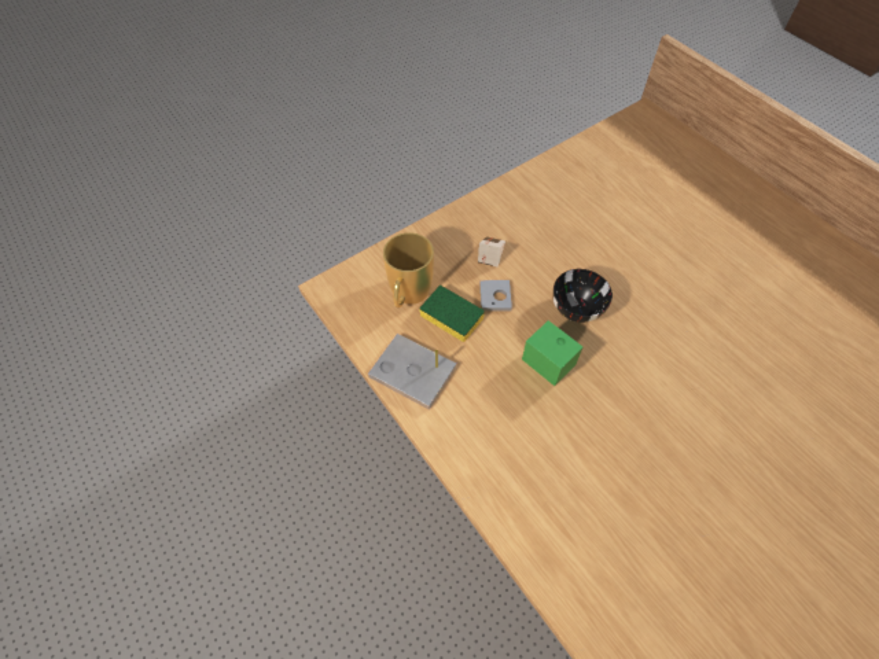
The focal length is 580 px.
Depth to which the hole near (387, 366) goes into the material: 6 mm
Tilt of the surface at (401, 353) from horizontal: 0°
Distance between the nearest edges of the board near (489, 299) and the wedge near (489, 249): 43 mm
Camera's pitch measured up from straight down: 32°
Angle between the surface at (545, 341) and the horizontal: 0°
